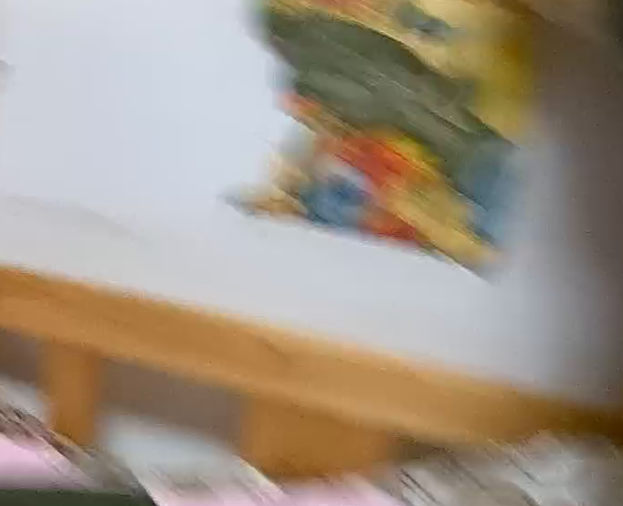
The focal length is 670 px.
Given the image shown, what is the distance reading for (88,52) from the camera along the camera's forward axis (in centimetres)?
63.7

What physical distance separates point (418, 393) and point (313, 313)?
0.133 meters

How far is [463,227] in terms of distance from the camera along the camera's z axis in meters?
0.590

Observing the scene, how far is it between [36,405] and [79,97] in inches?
12.02

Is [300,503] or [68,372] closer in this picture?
[300,503]

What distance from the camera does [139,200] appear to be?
0.631 m

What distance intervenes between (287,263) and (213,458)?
187mm

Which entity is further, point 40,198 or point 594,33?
point 40,198

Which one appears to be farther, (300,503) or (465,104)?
(465,104)

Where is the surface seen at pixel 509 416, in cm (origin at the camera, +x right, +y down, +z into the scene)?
(15.9, 12.6, 51.2)

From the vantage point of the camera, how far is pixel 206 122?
0.621 m

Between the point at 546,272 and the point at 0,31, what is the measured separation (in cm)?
60.3

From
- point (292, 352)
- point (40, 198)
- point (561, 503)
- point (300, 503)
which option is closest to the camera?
point (561, 503)

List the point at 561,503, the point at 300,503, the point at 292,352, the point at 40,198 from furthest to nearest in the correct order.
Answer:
the point at 40,198, the point at 292,352, the point at 300,503, the point at 561,503

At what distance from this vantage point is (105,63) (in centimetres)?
63.5

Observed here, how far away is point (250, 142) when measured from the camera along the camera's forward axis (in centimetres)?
61.5

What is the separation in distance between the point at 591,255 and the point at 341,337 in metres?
0.241

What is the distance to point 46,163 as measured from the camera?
2.114 feet

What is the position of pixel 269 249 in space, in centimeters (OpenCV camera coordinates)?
(-3.7, -0.3, 61.4)

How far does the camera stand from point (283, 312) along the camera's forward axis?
2.010 feet

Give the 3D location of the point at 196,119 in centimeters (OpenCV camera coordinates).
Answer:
(-10.5, -12.8, 62.2)

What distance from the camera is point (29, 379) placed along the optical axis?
1.953ft

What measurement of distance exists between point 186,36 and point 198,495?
419mm
